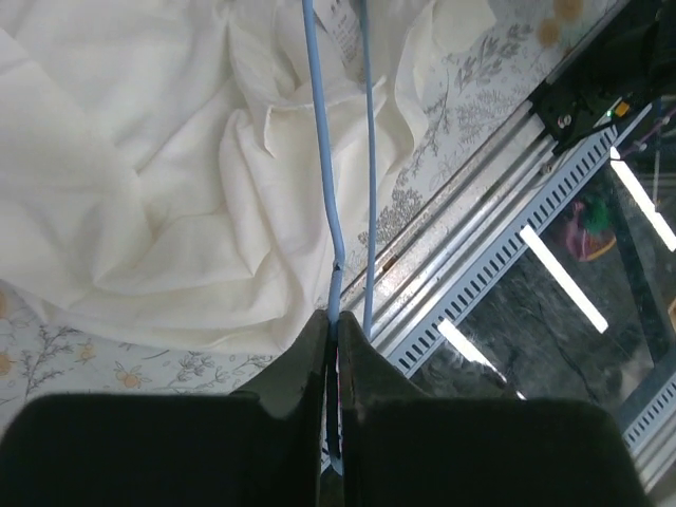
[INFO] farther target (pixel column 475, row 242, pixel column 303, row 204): Pixel column 475, row 242.
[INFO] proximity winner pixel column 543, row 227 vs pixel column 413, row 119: Pixel column 413, row 119.
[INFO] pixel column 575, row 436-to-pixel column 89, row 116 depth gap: 29 centimetres.
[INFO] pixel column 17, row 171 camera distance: 28 centimetres.
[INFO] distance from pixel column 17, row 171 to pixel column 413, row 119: 29 centimetres.
